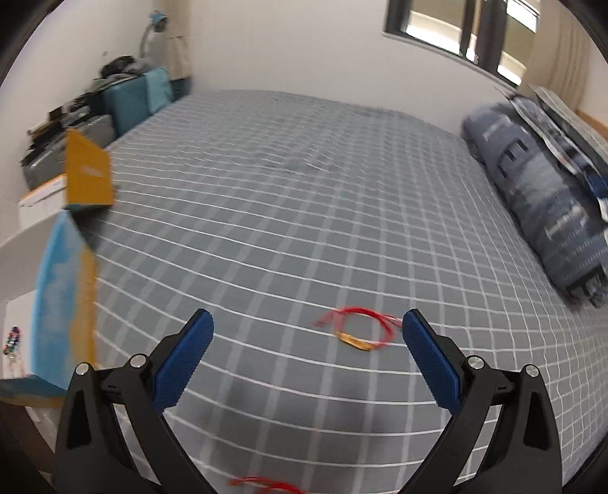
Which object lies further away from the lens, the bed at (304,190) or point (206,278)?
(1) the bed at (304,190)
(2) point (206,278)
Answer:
(1) the bed at (304,190)
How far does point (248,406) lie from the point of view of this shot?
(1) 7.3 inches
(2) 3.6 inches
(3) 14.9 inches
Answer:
(1) 7.3 inches
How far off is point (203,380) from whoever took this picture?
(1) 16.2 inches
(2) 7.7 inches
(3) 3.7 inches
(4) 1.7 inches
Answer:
(2) 7.7 inches
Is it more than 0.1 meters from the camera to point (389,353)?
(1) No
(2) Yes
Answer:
(2) Yes
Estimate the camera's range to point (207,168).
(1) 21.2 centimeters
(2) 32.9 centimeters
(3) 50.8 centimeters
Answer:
(3) 50.8 centimeters
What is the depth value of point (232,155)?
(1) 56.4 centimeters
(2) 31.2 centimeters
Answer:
(1) 56.4 centimeters
